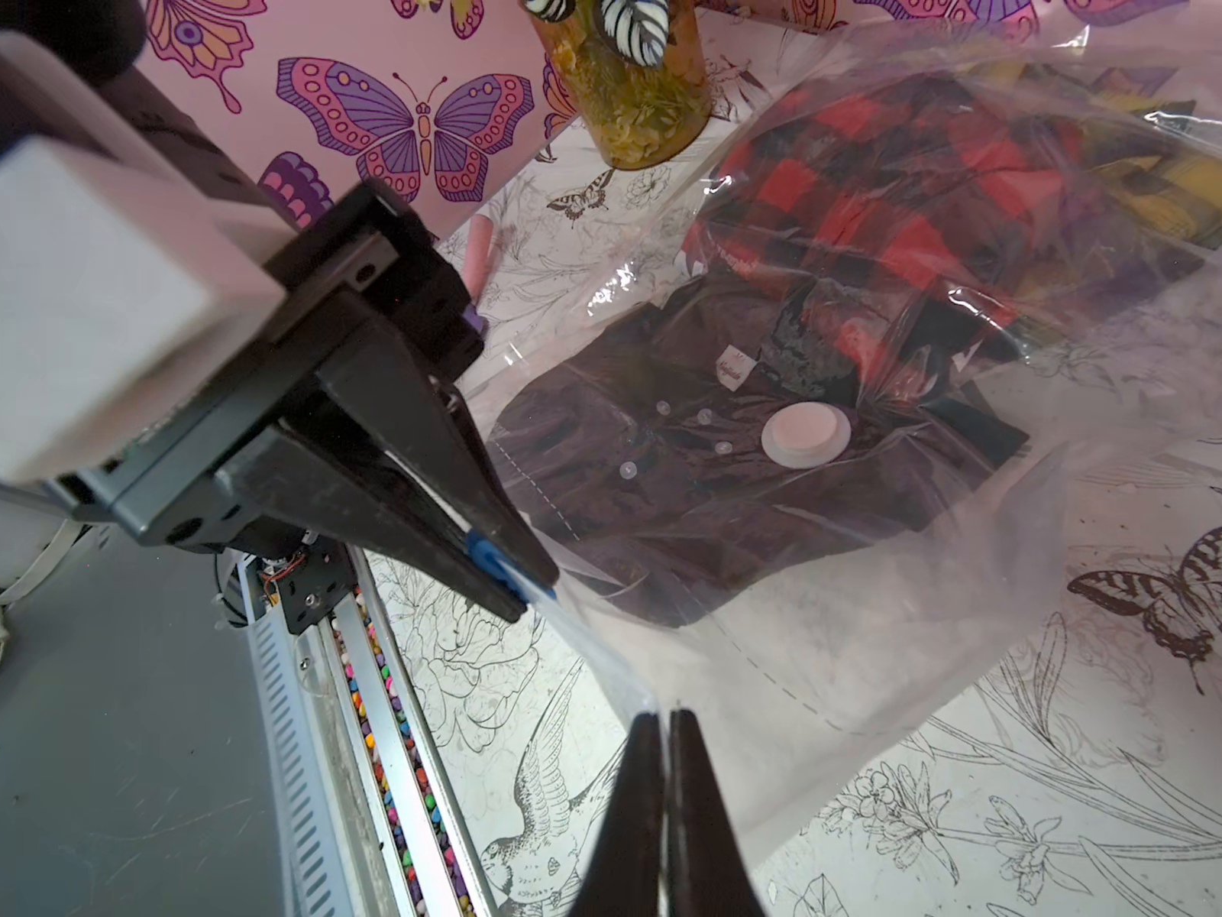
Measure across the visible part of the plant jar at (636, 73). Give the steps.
Physical span ≈ 14.6 cm
Endpoints: (566, 87), (704, 60)
Apparent span = √((704 - 566)² + (87 - 60)²) = 141 px
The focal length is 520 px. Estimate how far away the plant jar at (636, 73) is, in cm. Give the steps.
Distance = focal length × physical span / apparent span = 520 × 14.6 / 141 = 53.8 cm
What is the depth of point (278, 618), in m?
0.498
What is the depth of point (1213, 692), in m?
0.252
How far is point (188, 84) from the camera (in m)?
0.533
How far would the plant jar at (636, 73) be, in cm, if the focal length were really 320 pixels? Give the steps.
Distance = focal length × physical span / apparent span = 320 × 14.6 / 141 = 33.1 cm
